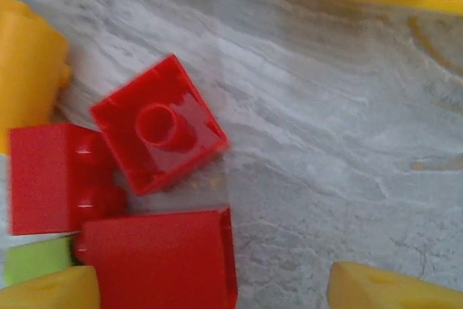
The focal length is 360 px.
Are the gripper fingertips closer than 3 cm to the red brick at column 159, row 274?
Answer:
Yes
